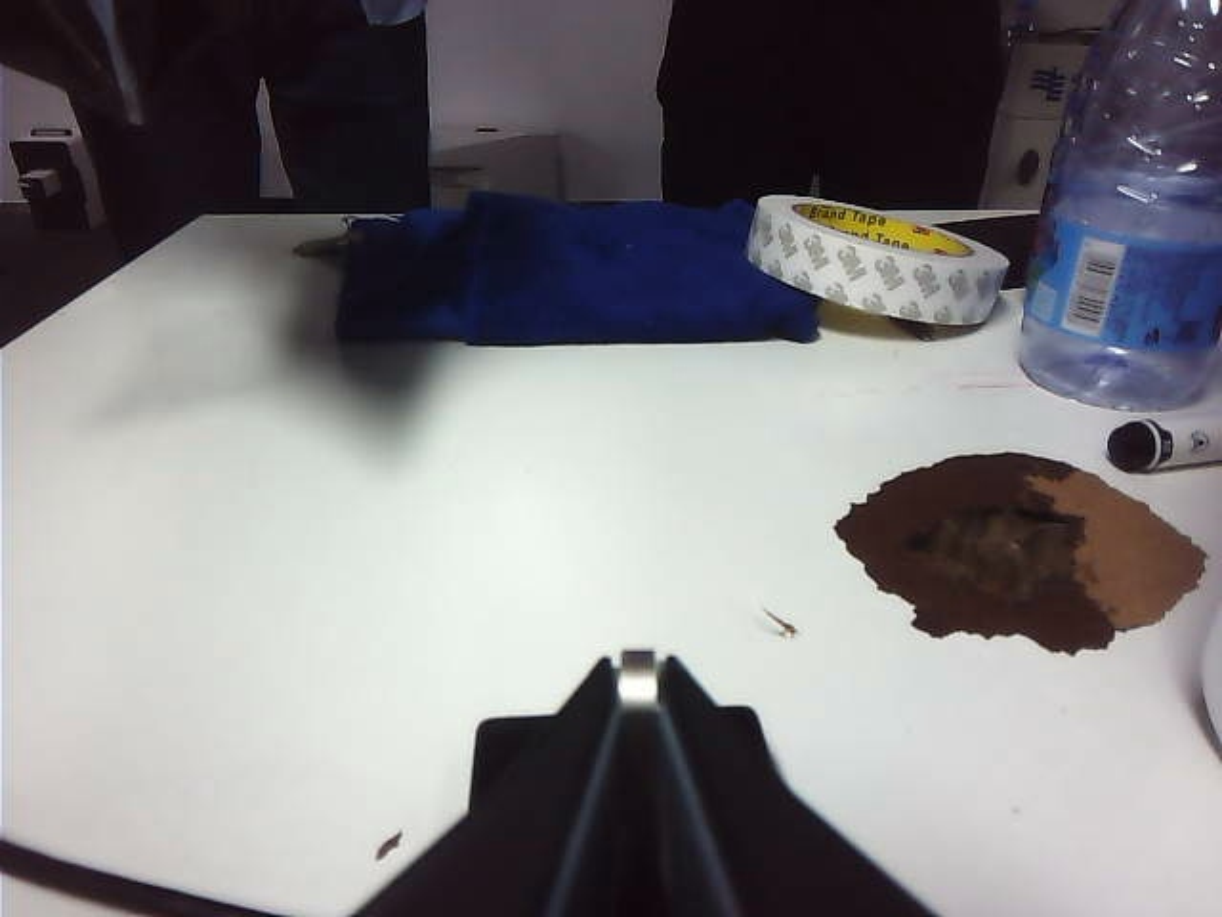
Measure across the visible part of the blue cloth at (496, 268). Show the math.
Physical size ~ 19.5 cm
Edges: (346, 268), (755, 268)
Size in pixels = 755 - 346 = 409 px
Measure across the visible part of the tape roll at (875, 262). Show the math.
Physical size ~ 11.1 cm
Edges: (750, 228), (997, 295)
Size in pixels = sqrt((997 - 750)**2 + (295 - 228)**2) = 256 px
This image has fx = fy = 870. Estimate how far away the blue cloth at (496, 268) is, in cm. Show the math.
Distance = focal length * physical size / size in pixels = 870 * 19.5 / 409 = 41.5 cm
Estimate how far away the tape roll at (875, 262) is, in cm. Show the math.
Distance = focal length * physical size / size in pixels = 870 * 11.1 / 256 = 37.7 cm
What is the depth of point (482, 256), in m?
0.403
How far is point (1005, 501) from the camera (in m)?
0.263
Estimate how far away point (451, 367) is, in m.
0.320
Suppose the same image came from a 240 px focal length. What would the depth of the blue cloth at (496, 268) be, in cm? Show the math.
Distance = focal length * physical size / size in pixels = 240 * 19.5 / 409 = 11.4 cm
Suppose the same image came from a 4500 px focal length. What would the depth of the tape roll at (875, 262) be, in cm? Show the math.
Distance = focal length * physical size / size in pixels = 4500 * 11.1 / 256 = 195.1 cm
